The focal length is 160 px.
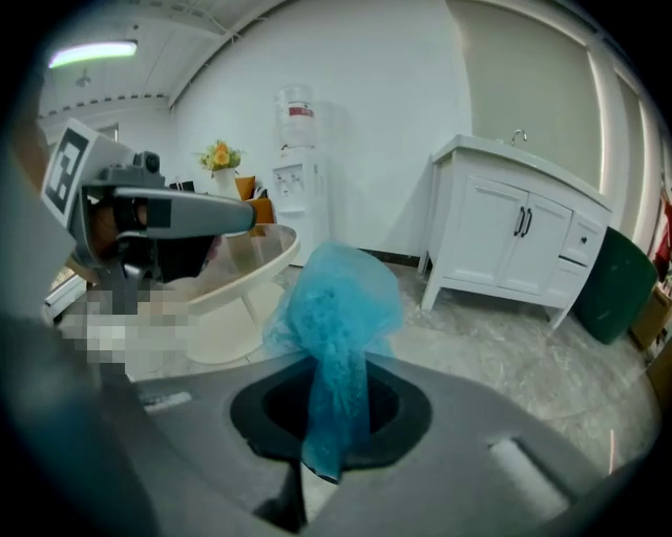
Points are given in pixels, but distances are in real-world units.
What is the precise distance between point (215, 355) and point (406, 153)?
55.13 inches

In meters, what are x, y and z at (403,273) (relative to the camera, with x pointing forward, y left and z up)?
(1.128, -0.498, -0.043)

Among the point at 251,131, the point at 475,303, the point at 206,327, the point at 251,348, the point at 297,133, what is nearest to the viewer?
the point at 251,348

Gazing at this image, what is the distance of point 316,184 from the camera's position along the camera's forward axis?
3.373 ft

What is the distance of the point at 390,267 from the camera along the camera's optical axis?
1215 millimetres

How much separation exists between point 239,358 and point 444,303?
39.53 inches

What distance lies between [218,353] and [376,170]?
1.295m

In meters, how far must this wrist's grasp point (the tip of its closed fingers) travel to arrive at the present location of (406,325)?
0.724

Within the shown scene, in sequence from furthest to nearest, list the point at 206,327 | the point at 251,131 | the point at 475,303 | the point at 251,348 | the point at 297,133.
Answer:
the point at 251,131, the point at 297,133, the point at 475,303, the point at 206,327, the point at 251,348

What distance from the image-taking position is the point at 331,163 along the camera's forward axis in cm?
109.1

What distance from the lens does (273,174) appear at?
96.0cm

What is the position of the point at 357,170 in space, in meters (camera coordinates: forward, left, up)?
(1.047, -0.151, 0.710)

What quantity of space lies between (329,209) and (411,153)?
0.745 meters

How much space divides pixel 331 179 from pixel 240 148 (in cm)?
117.3

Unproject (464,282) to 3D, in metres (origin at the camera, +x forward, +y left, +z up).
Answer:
(0.624, -0.599, -0.072)

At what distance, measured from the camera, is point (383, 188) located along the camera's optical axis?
1036 mm

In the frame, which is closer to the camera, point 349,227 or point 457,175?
point 457,175

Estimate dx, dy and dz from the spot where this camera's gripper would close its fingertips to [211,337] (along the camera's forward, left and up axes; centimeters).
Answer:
(32.1, 41.7, -18.4)

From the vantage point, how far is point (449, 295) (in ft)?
2.842

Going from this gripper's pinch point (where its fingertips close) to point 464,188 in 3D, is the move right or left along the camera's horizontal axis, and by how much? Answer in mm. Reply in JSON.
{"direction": "right", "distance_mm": 493}

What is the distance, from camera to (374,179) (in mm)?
1035

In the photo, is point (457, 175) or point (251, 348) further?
point (457, 175)

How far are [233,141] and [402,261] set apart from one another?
7.182 ft

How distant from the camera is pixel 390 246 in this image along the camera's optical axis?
4.004 ft

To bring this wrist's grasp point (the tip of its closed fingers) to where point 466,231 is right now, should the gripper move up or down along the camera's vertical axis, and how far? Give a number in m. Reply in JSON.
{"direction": "up", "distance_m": 0.202}

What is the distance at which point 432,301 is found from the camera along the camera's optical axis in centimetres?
73.8
